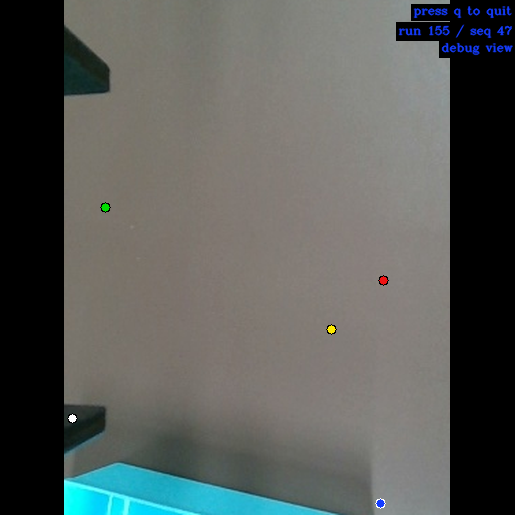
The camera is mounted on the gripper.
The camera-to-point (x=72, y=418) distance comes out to one hundred thirty-one millimetres.
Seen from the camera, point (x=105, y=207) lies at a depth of six hundred thirty-one millimetres.
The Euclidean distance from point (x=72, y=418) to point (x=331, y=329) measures four hundred forty-five millimetres.
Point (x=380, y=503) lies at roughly five hundred twenty-seven millimetres from the camera.
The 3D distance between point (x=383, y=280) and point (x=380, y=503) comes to two hundred thirty-two millimetres.
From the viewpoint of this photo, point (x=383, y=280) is five hundred forty-nine millimetres away.
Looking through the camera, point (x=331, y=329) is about five hundred fifty-six millimetres away.
